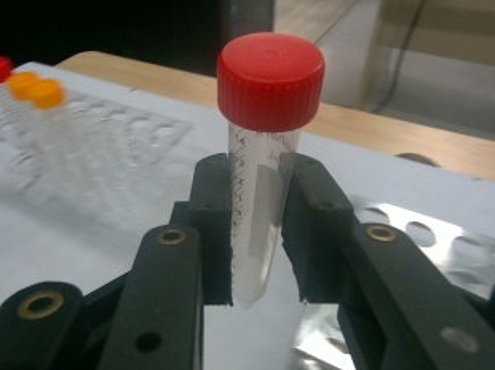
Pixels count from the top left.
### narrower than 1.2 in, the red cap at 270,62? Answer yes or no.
yes

